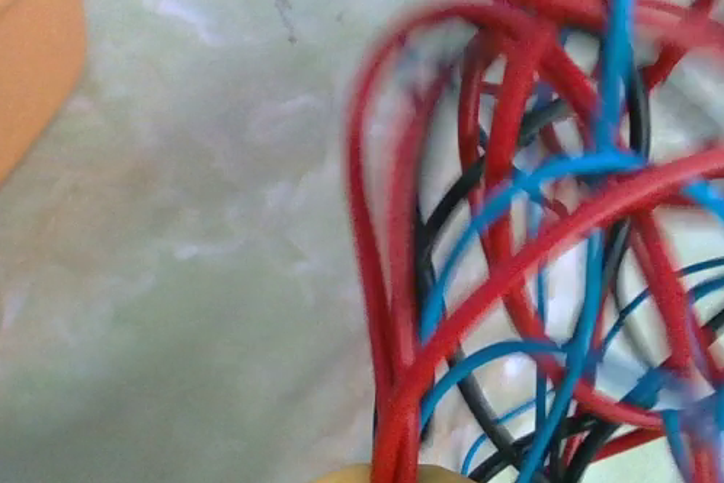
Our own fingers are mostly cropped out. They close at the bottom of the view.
Prompt: Specify the displacement of the fingertips to the orange tub at [3, 34], resolved along the gripper's left-right, up-down and forward-back axes.
Response: Approximately 8.7 cm to the left, 6.0 cm up and 6.6 cm forward.

